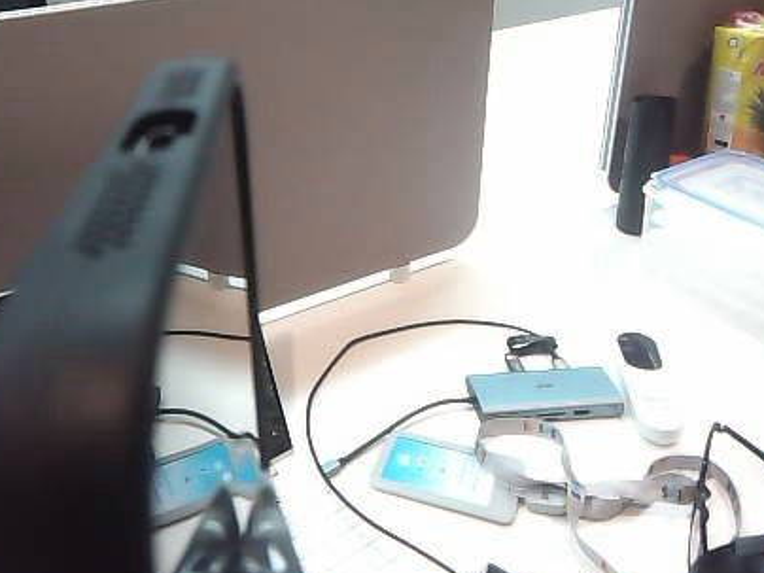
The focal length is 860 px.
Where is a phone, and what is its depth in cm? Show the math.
Pixel: (434, 471)
Endpoints: (381, 457), (512, 493)
Span in the image = sqrt((512 - 381)^2 + (493 - 457)^2) = 136 px
Real span ≈ 10.3 cm
Distance from the camera = focal length * real span / span in the image = 860 * 10.3 / 136 = 65.1 cm
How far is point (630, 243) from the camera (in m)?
1.008
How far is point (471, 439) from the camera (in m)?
0.711
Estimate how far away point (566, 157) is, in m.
1.240
